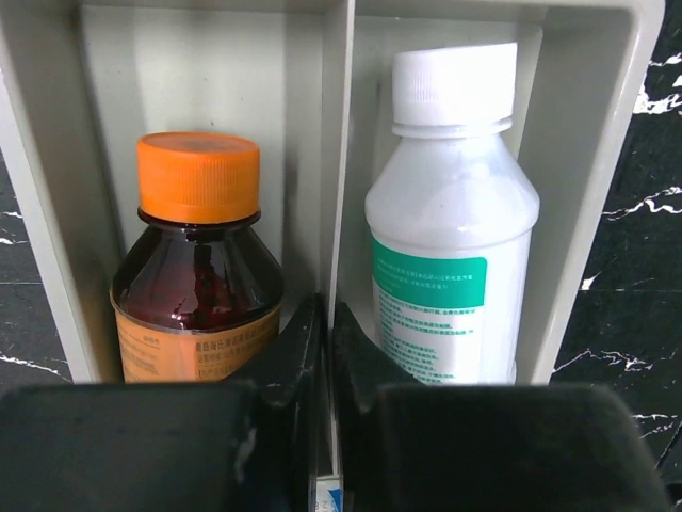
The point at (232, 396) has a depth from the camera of 1.3 inches.
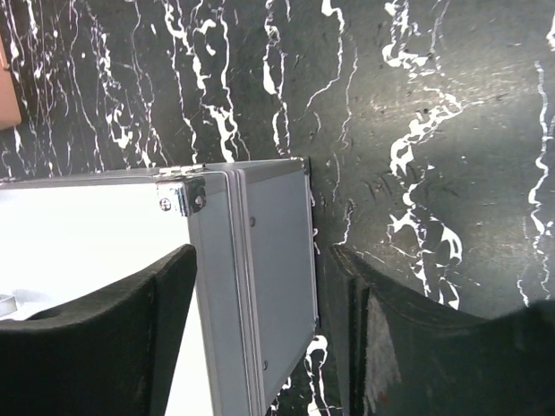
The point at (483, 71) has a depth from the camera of 9.1 inches.
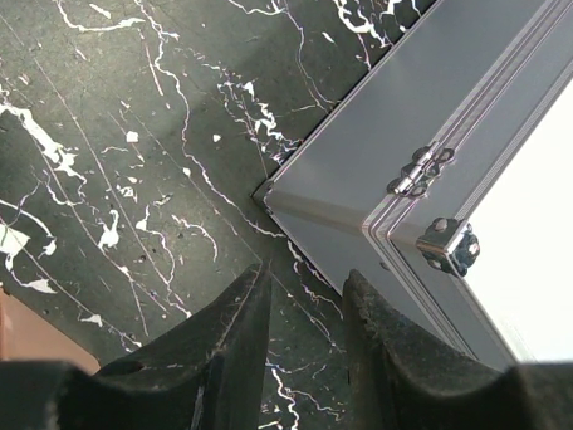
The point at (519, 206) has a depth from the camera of 7.8 inches.
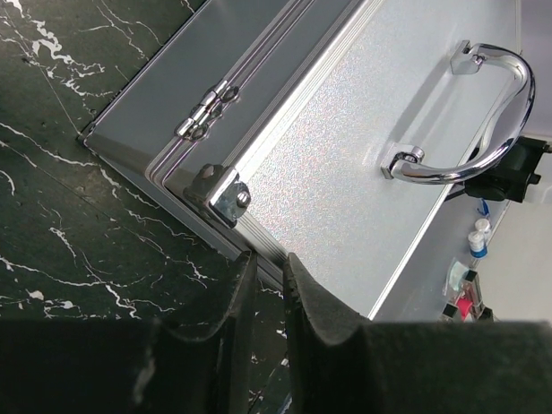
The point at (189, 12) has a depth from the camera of 9.9 inches.
